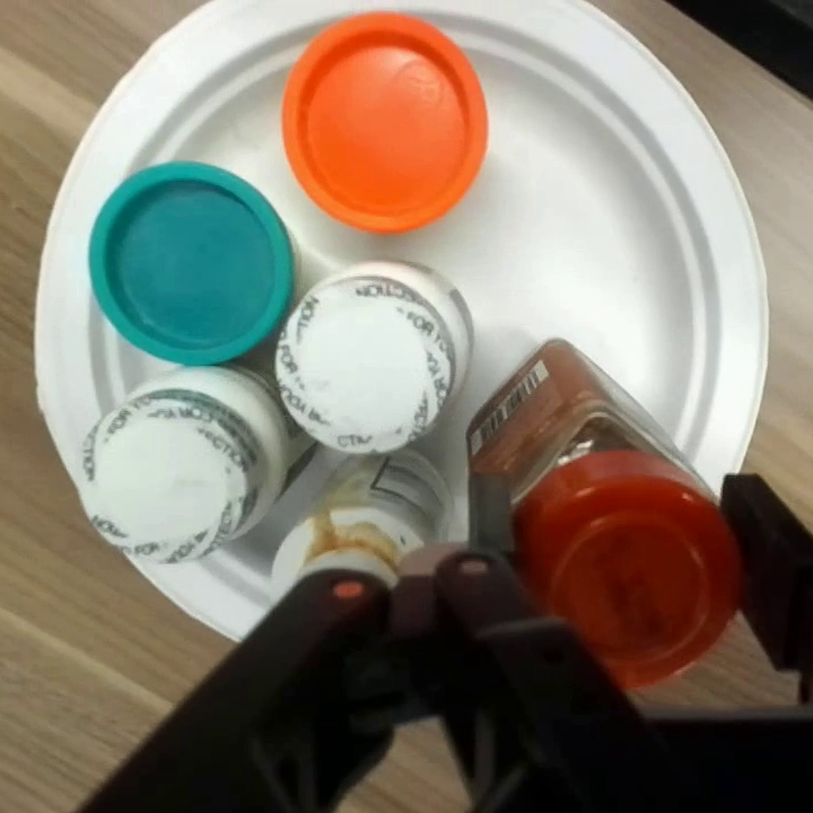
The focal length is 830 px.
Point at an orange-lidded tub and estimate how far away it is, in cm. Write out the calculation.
Position in the image: (386, 122)
Opposite edges: (280, 123), (488, 123)
Apparent size = 488 - 280 = 208 px
Physical size: about 4.9 cm
Depth = focal length * physical size / apparent size = 830 * 4.9 / 208 = 19.6 cm
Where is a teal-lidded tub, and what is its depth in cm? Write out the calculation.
Position in the image: (191, 263)
Opposite edges: (89, 264), (294, 264)
Apparent size = 294 - 89 = 205 px
Physical size: about 5.1 cm
Depth = focal length * physical size / apparent size = 830 * 5.1 / 205 = 20.6 cm
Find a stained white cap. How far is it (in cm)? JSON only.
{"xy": [368, 514], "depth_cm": 20.2}
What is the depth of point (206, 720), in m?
0.09
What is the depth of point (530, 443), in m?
0.18
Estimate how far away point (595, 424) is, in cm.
16.7
